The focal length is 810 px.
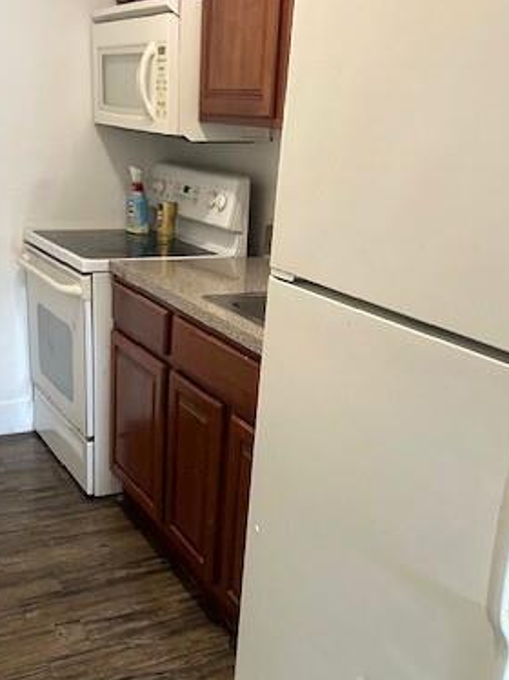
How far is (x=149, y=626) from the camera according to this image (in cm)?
227

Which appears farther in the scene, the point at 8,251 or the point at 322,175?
the point at 8,251

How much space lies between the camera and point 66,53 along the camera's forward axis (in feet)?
10.9

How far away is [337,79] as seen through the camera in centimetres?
129

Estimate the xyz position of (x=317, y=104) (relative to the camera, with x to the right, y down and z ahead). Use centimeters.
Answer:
(10, -38, 134)

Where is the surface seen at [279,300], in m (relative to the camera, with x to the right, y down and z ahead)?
(0.04, -0.07, 1.47)

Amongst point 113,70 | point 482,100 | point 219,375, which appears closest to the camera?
point 482,100

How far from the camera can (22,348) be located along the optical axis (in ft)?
11.5

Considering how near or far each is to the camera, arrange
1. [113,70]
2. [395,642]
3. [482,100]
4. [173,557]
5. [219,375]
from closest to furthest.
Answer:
[482,100] → [395,642] → [219,375] → [173,557] → [113,70]

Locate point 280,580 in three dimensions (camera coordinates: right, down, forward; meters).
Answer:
(0.05, 0.47, 1.55)

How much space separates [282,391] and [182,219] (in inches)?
74.1

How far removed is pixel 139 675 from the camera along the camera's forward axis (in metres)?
2.06

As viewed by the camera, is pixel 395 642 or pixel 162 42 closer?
pixel 395 642

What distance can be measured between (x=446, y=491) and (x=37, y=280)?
7.97 feet

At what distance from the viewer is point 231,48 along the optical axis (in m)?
2.48

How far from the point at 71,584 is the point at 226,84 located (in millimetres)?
1617

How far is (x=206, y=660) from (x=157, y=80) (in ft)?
6.14

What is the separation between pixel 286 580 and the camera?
1530 millimetres

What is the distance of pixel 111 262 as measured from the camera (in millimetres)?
2763

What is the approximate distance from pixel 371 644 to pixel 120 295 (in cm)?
169

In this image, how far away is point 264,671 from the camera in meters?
1.64

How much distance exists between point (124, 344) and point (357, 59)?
1639mm

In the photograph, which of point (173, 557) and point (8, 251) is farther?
point (8, 251)
